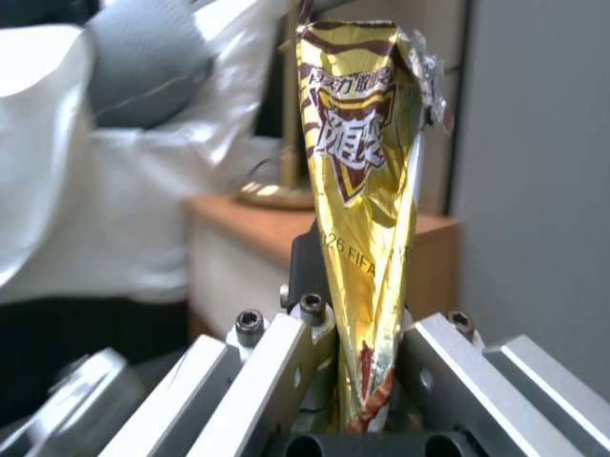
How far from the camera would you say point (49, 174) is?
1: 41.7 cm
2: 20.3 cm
1
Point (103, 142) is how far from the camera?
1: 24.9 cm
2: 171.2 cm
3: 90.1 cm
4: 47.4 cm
4
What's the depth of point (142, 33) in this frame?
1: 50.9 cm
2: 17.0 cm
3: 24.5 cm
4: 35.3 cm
1
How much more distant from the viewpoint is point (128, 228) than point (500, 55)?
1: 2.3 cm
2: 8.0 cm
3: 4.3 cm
2
